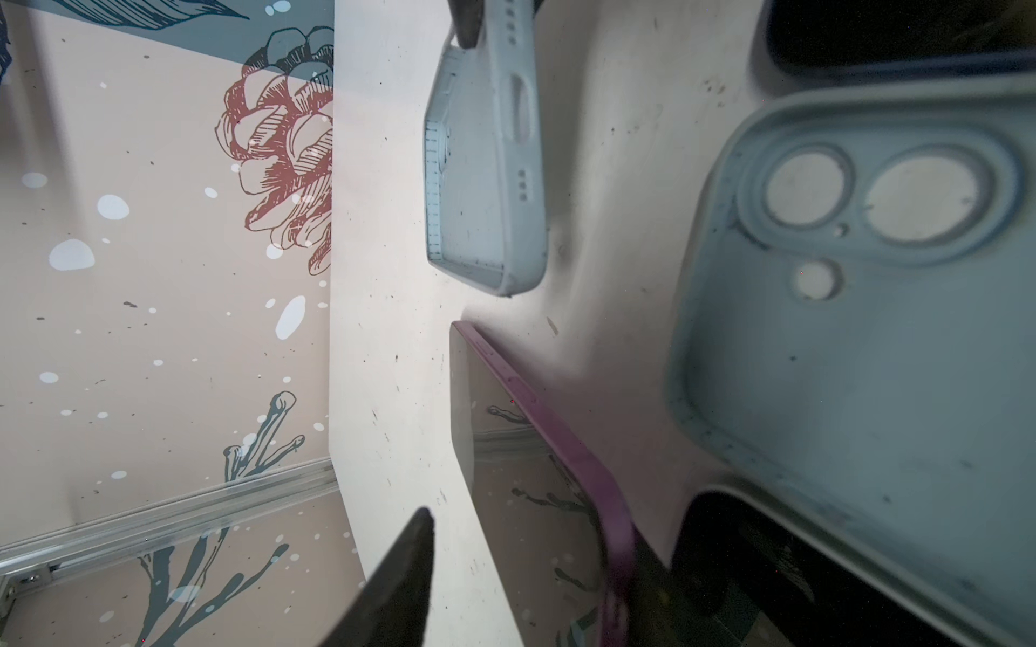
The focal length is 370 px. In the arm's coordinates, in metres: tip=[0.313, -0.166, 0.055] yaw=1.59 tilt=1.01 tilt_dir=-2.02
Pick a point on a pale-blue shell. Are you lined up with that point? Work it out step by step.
Pale-blue shell: pixel (869, 364)
Spot straight below the gripper: (625, 473)
Gap right in the image ≈ 0.058 m
Gap up in the image ≈ 0.043 m
Image right, in the arm's axes = (cos(yaw), sin(yaw)) = (cos(1.59), sin(1.59)) = (-0.019, 1.000)
Image up, in the arm's axes = (-sin(yaw), cos(yaw)) = (-1.000, -0.019)
Move = gap right * image right + gap up * image up = 0.058 * (-0.019, 1.000) + 0.043 * (-1.000, -0.019) = (-0.044, 0.057) m
Goal = tip + move = (0.313, -0.166) + (-0.044, 0.057) = (0.269, -0.109) m
Length of the move = sqrt((-0.044)^2 + 0.057^2) = 0.072 m
Lined up (within 0.02 m)? 0.072 >= 0.02, so no
